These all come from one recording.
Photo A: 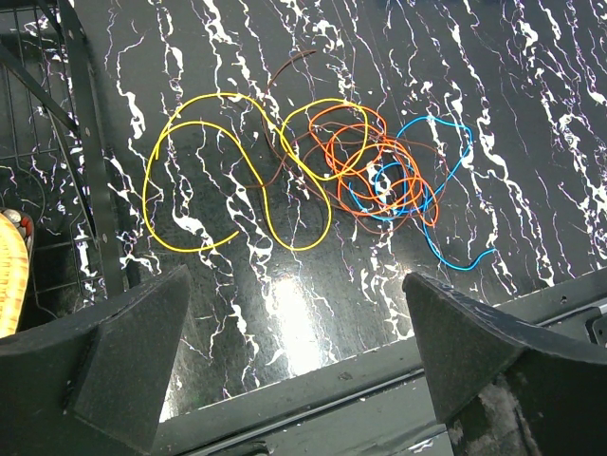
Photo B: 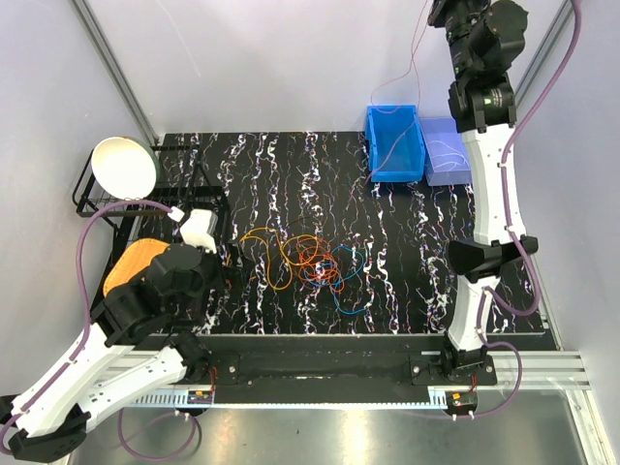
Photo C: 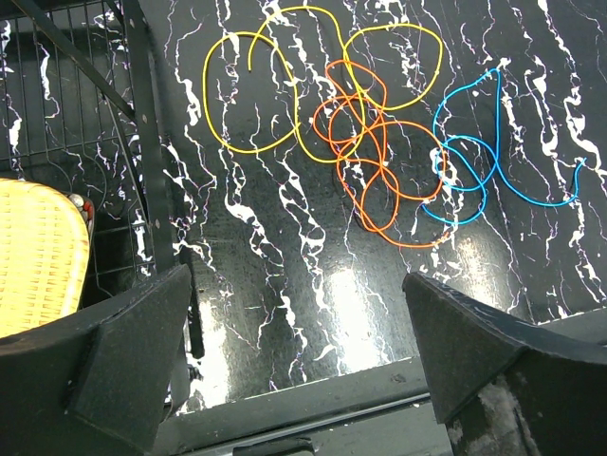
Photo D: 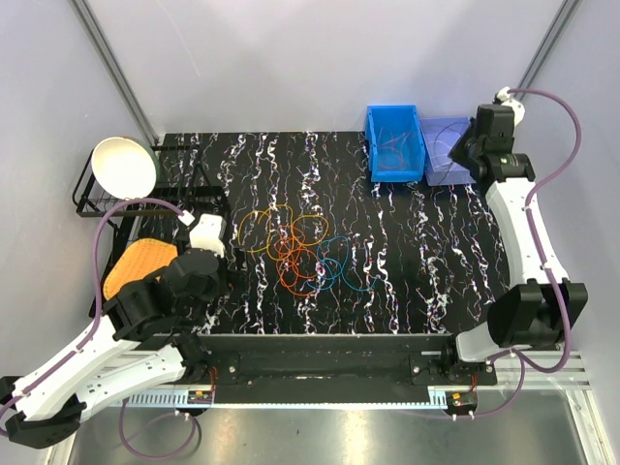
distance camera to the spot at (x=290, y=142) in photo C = 38.5 cm
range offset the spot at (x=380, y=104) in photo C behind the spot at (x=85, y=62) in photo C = 16.1 cm
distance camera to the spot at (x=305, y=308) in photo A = 38.4 cm
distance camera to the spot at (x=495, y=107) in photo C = 40.9 cm
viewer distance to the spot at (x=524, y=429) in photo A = 7.5 cm
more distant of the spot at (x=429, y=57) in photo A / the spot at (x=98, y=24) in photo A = the spot at (x=429, y=57) in photo A
